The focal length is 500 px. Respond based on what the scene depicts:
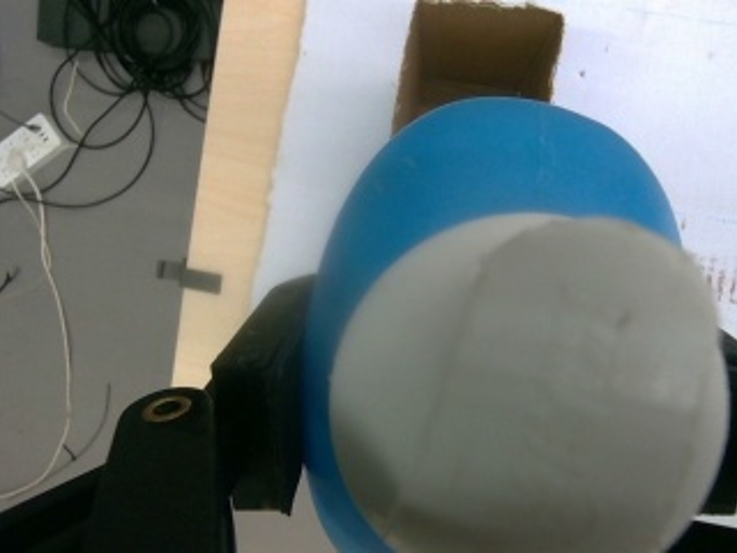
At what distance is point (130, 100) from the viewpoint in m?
1.22

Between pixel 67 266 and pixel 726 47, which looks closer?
pixel 726 47

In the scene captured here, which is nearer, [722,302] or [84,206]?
[722,302]

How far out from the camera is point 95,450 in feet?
4.28

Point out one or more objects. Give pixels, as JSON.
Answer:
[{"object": "grey cap", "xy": [526, 392]}]

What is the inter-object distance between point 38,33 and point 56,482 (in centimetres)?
108.8

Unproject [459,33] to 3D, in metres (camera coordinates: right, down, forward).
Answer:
(0.067, -0.178, 0.360)

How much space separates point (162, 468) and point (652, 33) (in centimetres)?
54.5

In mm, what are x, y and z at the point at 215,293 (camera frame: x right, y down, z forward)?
(-160, 18, 546)

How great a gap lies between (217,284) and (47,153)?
3.251ft

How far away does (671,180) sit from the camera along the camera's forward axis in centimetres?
45.3

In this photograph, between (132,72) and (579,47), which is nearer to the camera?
(579,47)

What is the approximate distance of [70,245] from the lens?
1.28 metres

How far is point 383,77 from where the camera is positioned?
487 mm

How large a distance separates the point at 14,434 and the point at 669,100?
157.2 cm

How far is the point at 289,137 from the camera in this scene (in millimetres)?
507

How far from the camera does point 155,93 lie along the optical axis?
1210mm

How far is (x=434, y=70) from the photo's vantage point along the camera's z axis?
443 millimetres
